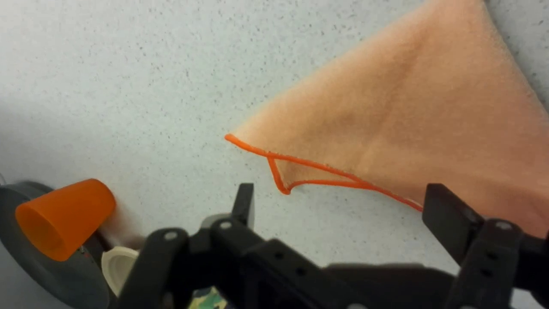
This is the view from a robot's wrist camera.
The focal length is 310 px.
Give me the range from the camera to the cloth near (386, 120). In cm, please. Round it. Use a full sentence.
The cloth near (386, 120) is at a depth of 21 centimeters.

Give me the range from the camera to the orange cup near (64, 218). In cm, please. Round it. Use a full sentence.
The orange cup near (64, 218) is at a depth of 34 centimeters.

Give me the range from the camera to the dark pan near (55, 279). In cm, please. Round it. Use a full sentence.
The dark pan near (55, 279) is at a depth of 53 centimeters.

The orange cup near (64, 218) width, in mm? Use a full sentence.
The breadth of the orange cup near (64, 218) is about 67 millimeters.

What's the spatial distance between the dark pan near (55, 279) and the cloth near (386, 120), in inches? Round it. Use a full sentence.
A string stretched from the dark pan near (55, 279) to the cloth near (386, 120) would measure 24 inches.

